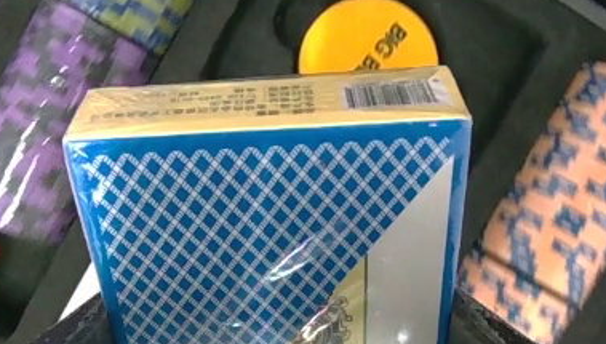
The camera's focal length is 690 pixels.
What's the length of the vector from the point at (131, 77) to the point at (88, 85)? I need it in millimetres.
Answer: Approx. 13 millimetres.
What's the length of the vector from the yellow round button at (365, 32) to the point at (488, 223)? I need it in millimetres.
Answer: Approx. 74 millimetres.
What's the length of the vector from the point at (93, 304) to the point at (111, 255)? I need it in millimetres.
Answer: Approx. 18 millimetres.
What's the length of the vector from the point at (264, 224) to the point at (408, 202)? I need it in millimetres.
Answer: Approx. 24 millimetres.
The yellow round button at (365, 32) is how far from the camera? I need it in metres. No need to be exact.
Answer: Approx. 0.23 metres.
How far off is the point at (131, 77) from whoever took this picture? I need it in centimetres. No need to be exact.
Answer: Approx. 21 centimetres.
